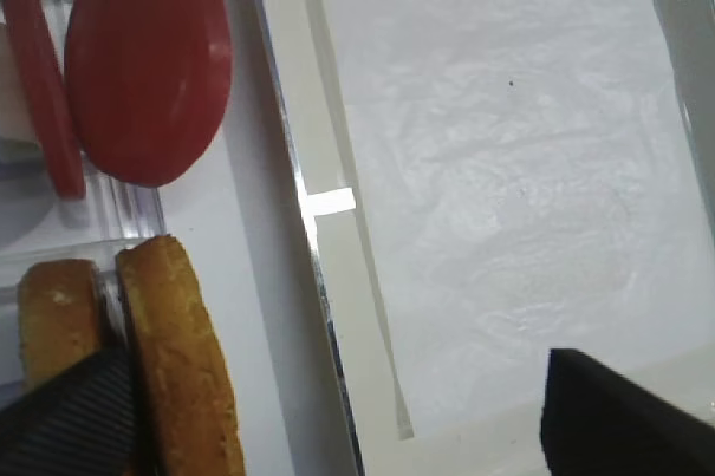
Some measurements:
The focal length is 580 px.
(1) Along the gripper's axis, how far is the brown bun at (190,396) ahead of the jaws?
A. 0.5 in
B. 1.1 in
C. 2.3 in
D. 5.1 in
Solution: A
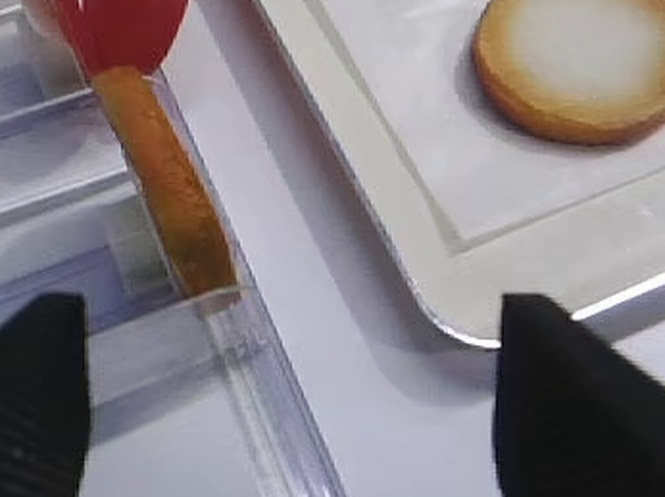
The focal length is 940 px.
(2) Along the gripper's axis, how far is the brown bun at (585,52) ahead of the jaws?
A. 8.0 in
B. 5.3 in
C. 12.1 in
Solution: C
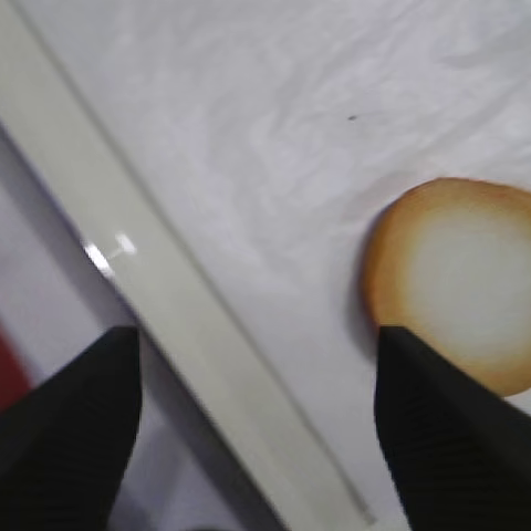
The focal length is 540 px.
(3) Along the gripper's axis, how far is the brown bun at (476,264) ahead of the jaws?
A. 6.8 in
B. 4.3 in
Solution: B
